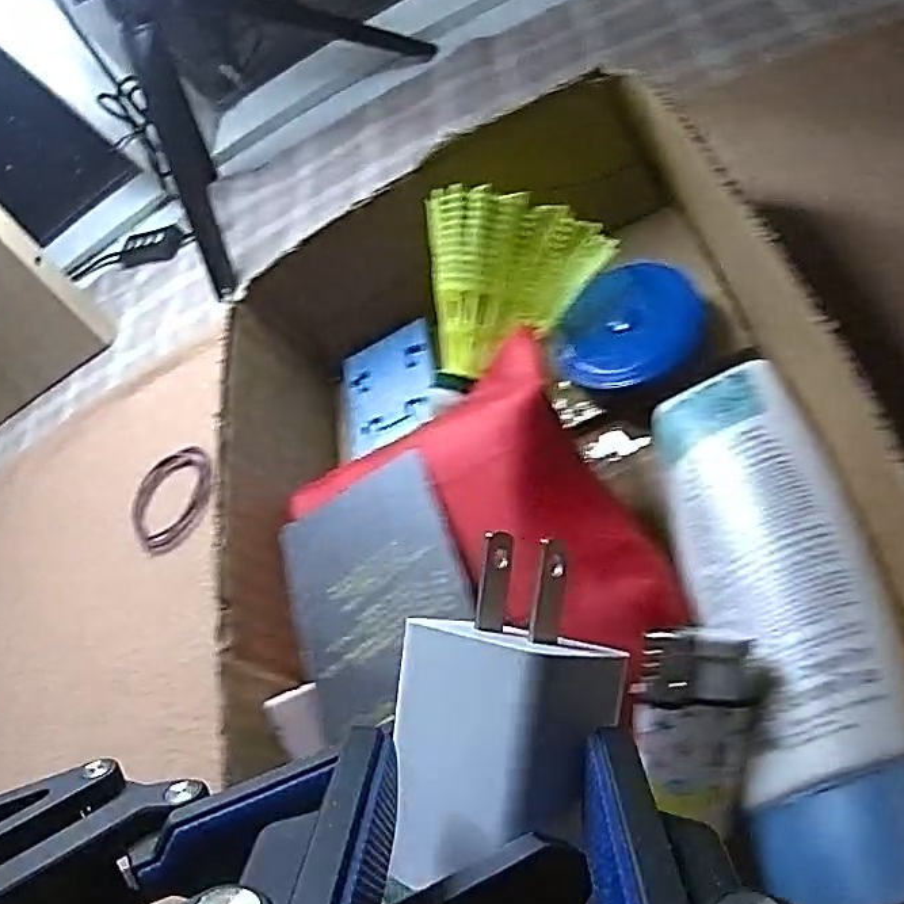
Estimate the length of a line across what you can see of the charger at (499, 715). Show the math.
Physical size ~ 3.5 cm
Edges: (396, 706), (612, 725)
Size in the image = sqrt((612 - 396)**2 + (725 - 706)**2) = 217 px
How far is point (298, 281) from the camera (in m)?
0.296
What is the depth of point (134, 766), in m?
0.317
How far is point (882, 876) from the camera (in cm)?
14.2
